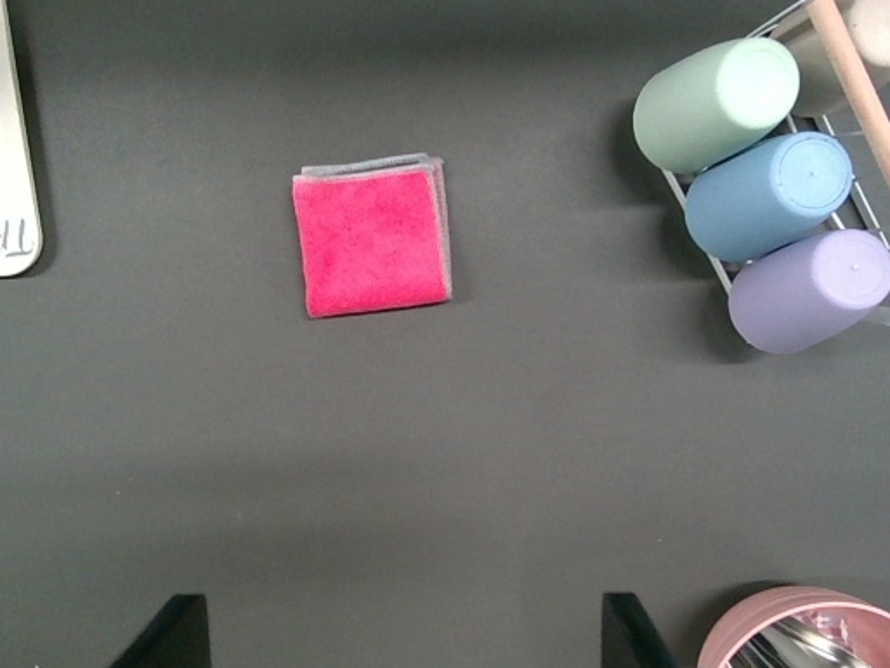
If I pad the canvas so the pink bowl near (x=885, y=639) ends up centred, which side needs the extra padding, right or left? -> right
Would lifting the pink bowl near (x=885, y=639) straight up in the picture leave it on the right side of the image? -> yes
